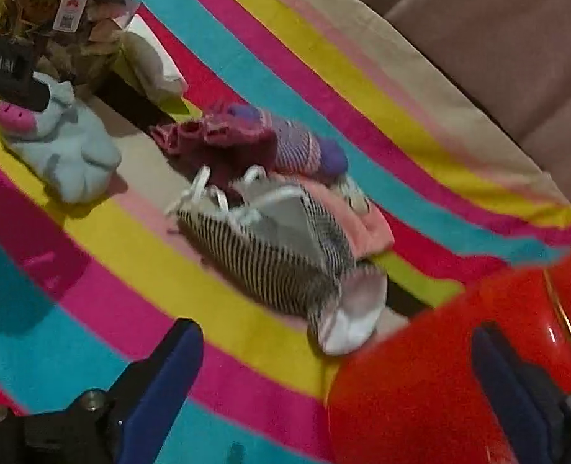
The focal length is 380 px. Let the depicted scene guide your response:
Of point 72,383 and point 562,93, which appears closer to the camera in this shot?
point 72,383

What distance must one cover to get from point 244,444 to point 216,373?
0.154 feet

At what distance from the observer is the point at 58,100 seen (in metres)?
0.236

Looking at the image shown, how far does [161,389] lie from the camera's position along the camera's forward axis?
8.8 centimetres

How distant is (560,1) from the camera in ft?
1.113

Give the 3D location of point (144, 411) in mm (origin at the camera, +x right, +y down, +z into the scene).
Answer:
(-34, 41, 78)

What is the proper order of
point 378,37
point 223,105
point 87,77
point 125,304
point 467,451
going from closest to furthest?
point 467,451 → point 125,304 → point 87,77 → point 223,105 → point 378,37

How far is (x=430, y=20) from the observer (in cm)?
44.2

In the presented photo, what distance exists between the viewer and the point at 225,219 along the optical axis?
23.3 cm

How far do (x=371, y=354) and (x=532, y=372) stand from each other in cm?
16.5

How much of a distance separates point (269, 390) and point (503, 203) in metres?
0.462

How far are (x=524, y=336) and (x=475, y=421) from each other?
0.047 meters

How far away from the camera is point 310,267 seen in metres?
0.246

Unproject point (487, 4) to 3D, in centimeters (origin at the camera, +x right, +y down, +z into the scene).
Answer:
(26.0, -30.6, 39.1)

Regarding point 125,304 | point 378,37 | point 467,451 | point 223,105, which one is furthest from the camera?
point 378,37

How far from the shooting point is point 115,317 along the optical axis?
20.8 centimetres

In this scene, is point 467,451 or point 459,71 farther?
point 459,71

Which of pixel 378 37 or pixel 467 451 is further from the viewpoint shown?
pixel 378 37

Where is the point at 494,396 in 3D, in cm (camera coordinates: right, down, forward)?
(5.7, 4.8, 8.9)

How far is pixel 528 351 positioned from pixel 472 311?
0.045 meters

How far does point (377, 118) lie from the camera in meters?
0.497

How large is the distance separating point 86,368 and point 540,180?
62.0 centimetres

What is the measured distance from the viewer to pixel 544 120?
1.561 feet
